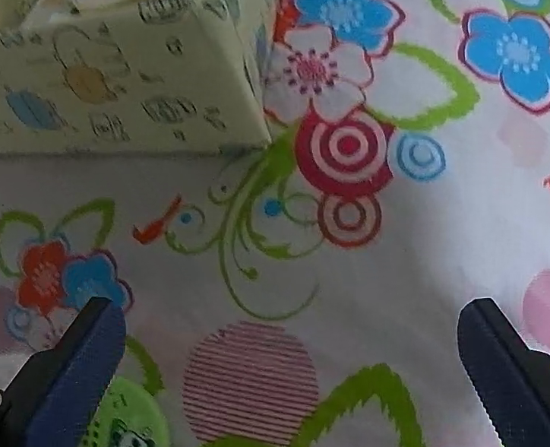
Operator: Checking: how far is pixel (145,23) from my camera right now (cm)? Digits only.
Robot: 14.7
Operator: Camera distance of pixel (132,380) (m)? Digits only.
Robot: 0.195
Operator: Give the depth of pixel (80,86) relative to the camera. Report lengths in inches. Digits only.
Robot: 7.1
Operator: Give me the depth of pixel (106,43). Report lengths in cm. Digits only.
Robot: 15.5
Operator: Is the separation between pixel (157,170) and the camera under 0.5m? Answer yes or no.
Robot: yes
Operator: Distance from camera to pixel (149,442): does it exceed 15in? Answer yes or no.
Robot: no
